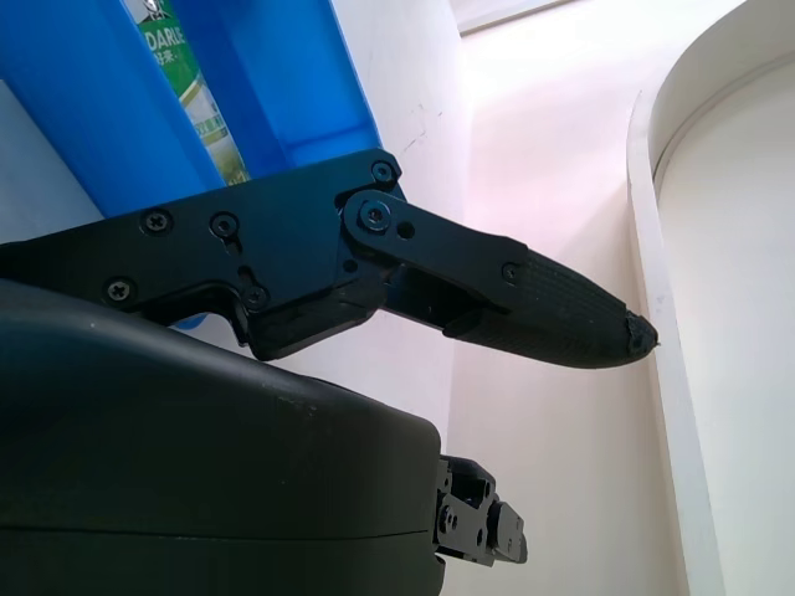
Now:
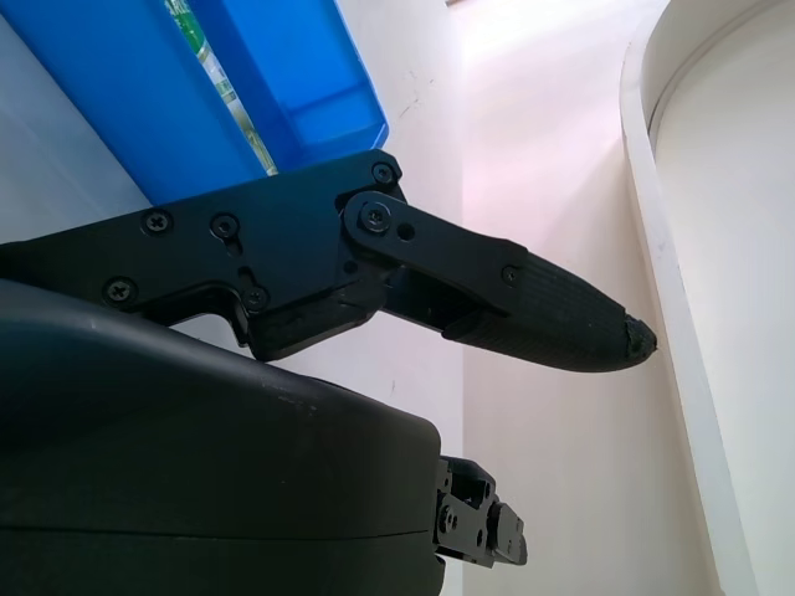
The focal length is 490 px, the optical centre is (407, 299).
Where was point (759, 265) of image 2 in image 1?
[758, 324]
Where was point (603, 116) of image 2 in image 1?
[608, 160]
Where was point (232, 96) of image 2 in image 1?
[224, 132]
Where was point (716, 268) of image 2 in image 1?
[714, 324]
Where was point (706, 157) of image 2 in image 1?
[709, 209]
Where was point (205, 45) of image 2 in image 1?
[198, 79]
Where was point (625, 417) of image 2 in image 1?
[614, 472]
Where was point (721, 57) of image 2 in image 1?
[728, 112]
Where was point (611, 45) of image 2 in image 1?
[621, 90]
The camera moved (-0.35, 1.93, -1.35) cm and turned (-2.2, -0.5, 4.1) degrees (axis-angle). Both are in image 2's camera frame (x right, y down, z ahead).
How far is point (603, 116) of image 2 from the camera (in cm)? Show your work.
In image 1: (608, 160)
Lens distortion: small
Corrected for the turn = (608, 160) rotated by (2.2, 0.5, -4.1) degrees = (604, 124)
Shift in y = 124 - 116 = 8 px, too small to triangulate
Depth ≈ 78.7 cm
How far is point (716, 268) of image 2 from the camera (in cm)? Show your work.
In image 1: (714, 324)
Lens distortion: small
Corrected for the turn = (714, 324) rotated by (2.2, 0.5, -4.1) degrees = (720, 283)
Shift in y = 283 - 268 = 15 px
Pixels from centre = 283 - 299 = -16 px
Depth = (focal length × move down - pixels from centre × move ahead) / shift = (490 × 1.93 - (-16) × (-1.35)) / 15 = (945.7 - 21.6) / 15 = 924.1 / 15 = 61.6 cm
